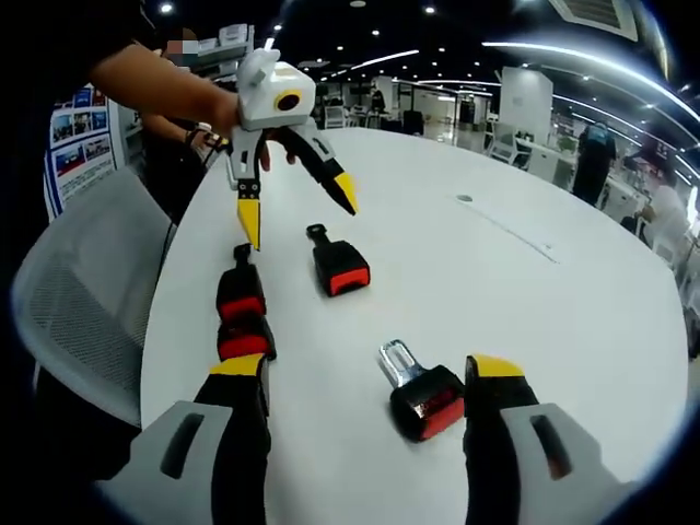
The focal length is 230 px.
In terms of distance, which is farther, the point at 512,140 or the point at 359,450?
the point at 512,140

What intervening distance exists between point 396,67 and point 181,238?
269.04 inches

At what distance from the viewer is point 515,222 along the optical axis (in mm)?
418

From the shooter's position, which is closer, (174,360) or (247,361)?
(247,361)

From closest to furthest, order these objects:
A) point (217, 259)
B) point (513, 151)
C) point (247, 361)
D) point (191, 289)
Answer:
point (247, 361)
point (191, 289)
point (217, 259)
point (513, 151)

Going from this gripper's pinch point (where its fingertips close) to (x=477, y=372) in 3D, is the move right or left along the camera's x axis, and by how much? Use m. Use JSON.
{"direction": "right", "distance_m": 0.046}

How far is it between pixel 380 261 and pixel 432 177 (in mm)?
420

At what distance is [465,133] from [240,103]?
567.2 cm

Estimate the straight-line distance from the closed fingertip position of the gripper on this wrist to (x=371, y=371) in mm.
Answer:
73

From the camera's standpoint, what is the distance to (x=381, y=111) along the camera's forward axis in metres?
4.254

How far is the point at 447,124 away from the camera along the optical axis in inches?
179.74

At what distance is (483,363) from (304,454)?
0.146 meters

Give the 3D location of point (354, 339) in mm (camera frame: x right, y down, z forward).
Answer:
(-2, 78, 216)

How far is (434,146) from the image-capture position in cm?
100.5

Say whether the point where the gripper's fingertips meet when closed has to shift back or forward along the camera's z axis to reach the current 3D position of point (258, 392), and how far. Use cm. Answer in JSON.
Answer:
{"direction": "back", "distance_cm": 5.1}

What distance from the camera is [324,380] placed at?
7.10 inches

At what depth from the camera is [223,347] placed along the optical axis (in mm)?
167

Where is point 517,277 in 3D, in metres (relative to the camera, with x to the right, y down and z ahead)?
(0.241, 0.026, 0.285)

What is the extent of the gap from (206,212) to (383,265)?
1.493 ft

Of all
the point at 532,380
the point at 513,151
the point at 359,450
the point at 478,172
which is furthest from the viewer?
the point at 513,151

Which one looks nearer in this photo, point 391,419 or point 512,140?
point 391,419

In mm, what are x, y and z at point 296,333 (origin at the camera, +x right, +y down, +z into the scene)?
(-60, 74, 221)

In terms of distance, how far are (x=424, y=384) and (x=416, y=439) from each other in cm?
5.0

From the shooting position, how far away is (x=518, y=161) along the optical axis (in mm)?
2241

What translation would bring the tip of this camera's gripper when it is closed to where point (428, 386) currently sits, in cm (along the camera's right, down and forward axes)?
(4.7, 2.9, 1.7)

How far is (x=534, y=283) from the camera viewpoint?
27.2 cm

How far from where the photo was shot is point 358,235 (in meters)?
0.366
